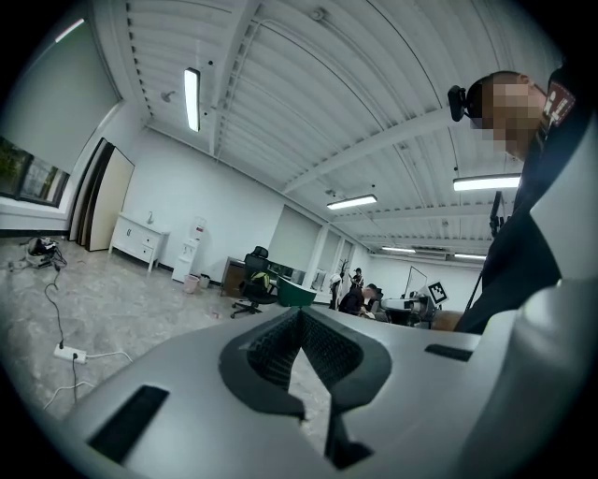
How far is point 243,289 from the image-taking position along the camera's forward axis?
6.693 feet

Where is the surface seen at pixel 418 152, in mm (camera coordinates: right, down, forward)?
(1572, -1136, 1366)

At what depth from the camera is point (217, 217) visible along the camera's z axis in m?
2.97

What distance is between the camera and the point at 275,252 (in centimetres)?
386.6

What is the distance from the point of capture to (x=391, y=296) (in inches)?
163.94

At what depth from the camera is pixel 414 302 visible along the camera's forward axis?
11.87 inches

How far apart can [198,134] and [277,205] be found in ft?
8.50

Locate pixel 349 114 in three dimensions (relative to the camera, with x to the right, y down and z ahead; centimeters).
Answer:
(60.4, -148.2, 131.0)

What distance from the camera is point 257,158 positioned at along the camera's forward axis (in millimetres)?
2763

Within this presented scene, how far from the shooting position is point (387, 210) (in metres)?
3.04

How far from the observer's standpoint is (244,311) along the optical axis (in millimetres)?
2106

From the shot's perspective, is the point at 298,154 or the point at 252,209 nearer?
the point at 298,154

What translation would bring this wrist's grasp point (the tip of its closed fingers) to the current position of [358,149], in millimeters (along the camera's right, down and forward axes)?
(792, -1267, 1536)

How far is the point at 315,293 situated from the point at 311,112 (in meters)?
3.71

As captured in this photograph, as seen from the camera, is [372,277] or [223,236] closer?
[223,236]

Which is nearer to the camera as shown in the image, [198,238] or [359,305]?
[359,305]

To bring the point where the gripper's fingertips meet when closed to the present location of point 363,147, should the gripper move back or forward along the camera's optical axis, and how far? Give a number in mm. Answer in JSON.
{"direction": "forward", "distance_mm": 1458}

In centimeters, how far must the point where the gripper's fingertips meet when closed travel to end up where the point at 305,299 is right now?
367.3

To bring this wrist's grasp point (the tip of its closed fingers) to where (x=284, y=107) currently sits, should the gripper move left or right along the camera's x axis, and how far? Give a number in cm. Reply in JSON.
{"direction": "left", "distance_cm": 20.1}

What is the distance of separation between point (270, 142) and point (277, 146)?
14.8 cm

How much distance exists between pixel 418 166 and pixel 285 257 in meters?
3.65

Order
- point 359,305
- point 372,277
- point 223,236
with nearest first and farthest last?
point 359,305, point 223,236, point 372,277

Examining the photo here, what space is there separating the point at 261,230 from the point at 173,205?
2151 mm

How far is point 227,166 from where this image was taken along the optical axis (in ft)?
9.88

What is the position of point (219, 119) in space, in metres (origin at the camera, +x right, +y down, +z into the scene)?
(-1.321, -1.973, 1.727)

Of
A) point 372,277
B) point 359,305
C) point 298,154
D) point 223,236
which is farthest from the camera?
point 372,277

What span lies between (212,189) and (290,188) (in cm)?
183.0
